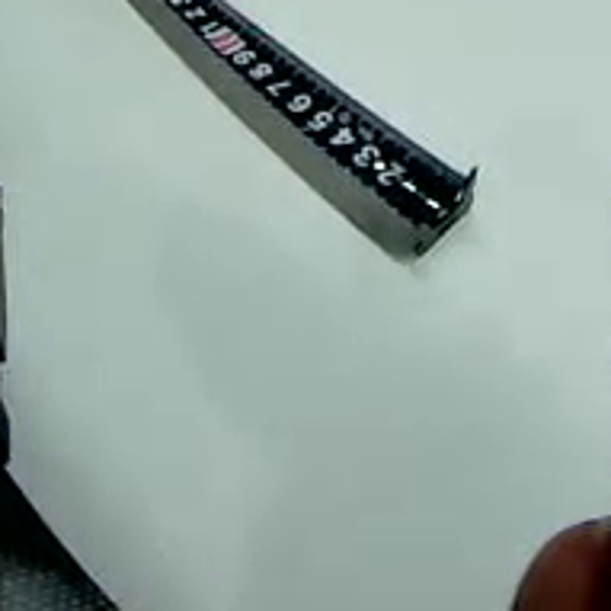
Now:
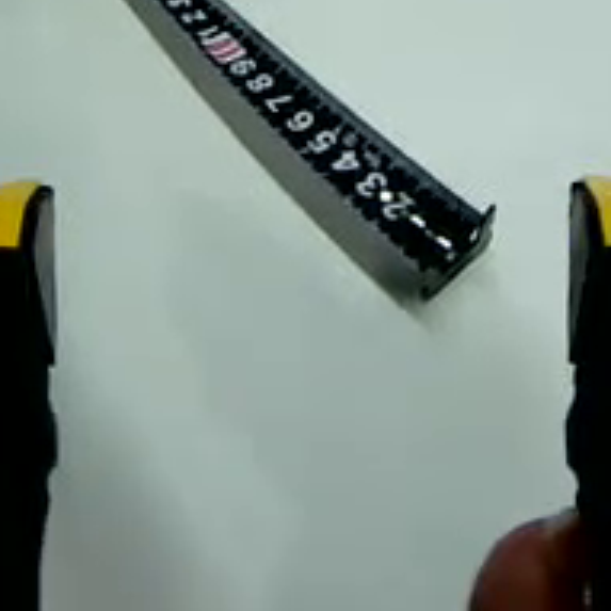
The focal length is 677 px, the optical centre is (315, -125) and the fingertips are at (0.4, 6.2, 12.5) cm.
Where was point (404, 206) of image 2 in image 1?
[396, 173]
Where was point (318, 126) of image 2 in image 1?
[316, 107]
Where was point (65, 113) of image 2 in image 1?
[72, 105]
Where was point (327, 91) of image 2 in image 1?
[323, 76]
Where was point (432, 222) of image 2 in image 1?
[421, 187]
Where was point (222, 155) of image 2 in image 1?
[226, 136]
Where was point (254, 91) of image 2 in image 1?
[256, 78]
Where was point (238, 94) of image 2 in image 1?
[242, 81]
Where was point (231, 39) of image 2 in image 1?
[231, 33]
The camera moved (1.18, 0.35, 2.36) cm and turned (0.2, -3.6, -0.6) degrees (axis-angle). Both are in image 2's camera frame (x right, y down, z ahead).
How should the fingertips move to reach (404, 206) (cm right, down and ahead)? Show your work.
Match in image 1: (396, 173)
Lens distortion: significant, but it mostly cancels in the depth
Corrected for the turn = (396, 173) rotated by (-0.2, 3.6, 0.6) degrees = (437, 180)
Shift in x = 437 - 404 = 33 px
Pixels from centre = 437 - 315 = 122 px
Depth = (focal length * move right - pixels from centre * move ahead) / shift = (677 * 1.18 - 122 * 2.36) / 33 = (798.86 - 287.92) / 33 = 510.94 / 33 = 15.5 cm
Right of the camera: about 2.2 cm
Down from the camera: about 8.3 cm
Offset = (right, down, depth) - fingertips = (2.2, 8.3, 15.5) - (0.4, 6.2, 12.5) = (1.8, 2.1, 3.0) cm
Between the fingers? no
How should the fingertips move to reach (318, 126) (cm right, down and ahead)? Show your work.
Match in image 1: (316, 107)
Lens distortion: small
Corrected for the turn = (316, 107) rotated by (-0.2, 3.6, 0.6) degrees = (356, 110)
Shift in x = 356 - 318 = 38 px
Pixels from centre = 356 - 315 = 41 px
Depth = (focal length * move right - pixels from centre * move ahead) / shift = (677 * 1.18 - 41 * 2.36) / 38 = (798.86 - 96.76) / 38 = 702.1 / 38 = 18.5 cm
Right of the camera: about 0.1 cm
Down from the camera: about 7.2 cm
Offset = (right, down, depth) - fingertips = (0.1, 7.2, 18.5) - (0.4, 6.2, 12.5) = (-0.3, 1.0, 6.0) cm
Between the fingers? no
